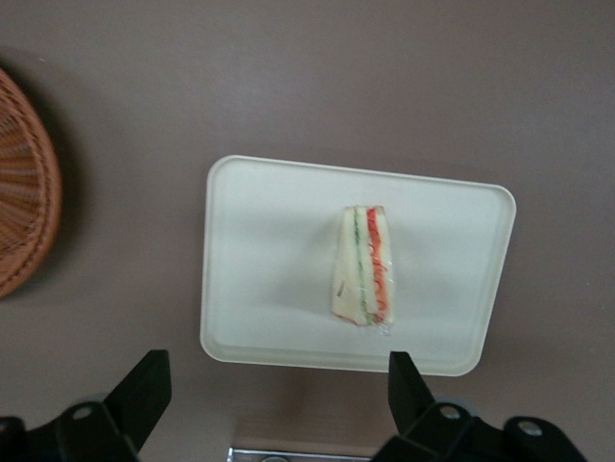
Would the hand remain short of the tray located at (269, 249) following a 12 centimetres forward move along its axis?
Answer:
Yes.
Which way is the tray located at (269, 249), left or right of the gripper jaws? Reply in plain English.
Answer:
left
